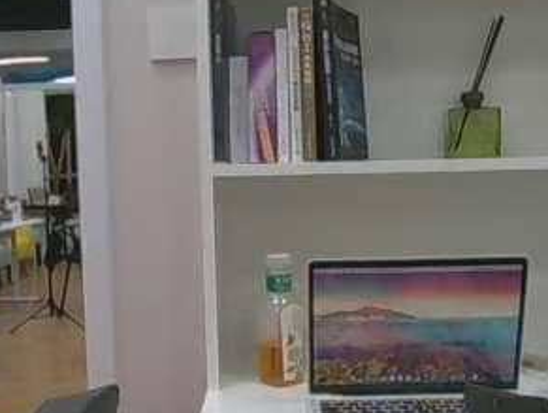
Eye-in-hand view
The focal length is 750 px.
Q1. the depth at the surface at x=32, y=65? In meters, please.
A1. 6.023 m

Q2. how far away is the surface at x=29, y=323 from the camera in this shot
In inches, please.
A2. 200.3 in

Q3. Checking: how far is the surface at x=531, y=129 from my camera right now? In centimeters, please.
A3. 133.7 cm

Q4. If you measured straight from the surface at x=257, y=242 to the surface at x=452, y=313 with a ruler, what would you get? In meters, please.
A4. 0.431 m

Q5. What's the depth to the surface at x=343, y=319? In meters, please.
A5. 1.023 m

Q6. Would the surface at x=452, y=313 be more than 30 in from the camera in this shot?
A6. Yes

